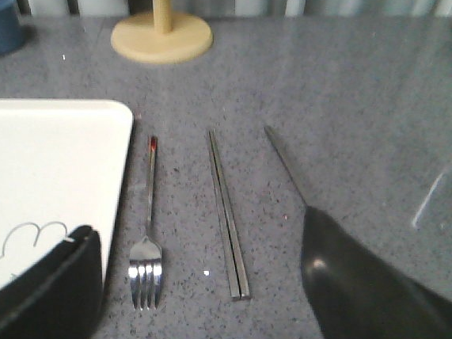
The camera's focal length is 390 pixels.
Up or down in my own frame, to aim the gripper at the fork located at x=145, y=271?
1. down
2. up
1
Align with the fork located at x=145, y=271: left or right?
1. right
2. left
2
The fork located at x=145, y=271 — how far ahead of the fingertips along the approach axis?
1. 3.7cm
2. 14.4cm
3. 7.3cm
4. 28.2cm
2
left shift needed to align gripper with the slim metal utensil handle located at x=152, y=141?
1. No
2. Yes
2
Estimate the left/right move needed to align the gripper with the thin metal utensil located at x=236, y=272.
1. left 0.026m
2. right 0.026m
2
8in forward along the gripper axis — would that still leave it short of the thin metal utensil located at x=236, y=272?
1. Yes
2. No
2
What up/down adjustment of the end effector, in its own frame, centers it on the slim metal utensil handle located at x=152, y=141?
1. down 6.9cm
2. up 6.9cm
1
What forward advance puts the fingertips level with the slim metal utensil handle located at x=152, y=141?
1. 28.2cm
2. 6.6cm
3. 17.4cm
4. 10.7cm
1
